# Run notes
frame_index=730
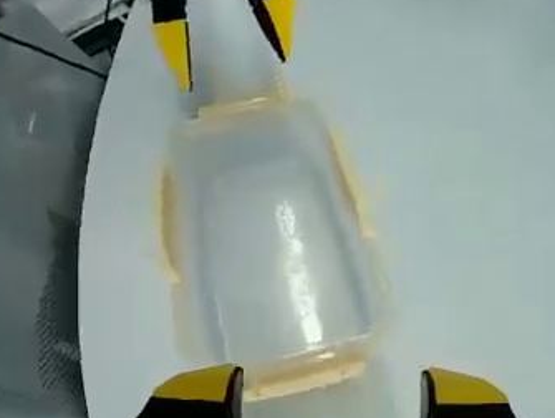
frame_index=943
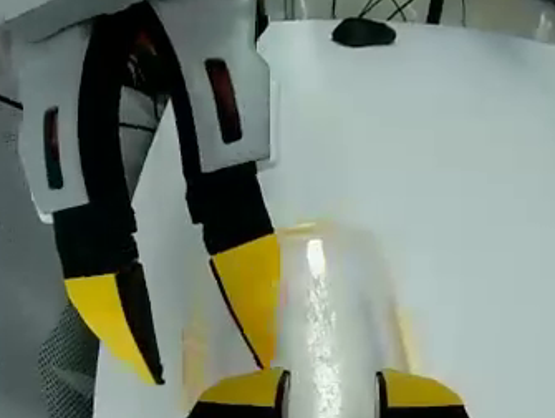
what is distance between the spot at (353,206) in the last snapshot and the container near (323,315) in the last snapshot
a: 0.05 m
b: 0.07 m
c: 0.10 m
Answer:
c
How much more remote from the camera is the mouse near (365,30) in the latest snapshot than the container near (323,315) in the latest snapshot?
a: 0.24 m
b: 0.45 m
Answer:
a
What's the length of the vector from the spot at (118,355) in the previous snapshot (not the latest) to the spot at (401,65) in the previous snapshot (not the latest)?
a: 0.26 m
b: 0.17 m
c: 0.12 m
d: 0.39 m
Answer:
d
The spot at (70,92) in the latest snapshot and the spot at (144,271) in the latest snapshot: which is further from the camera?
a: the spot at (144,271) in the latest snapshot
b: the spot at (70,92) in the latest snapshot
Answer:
a
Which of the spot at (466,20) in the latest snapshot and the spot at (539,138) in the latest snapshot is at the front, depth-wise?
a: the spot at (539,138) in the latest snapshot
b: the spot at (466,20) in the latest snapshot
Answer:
a
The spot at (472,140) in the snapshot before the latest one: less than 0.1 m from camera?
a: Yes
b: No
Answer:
b
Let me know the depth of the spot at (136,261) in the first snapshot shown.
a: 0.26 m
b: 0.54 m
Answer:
a
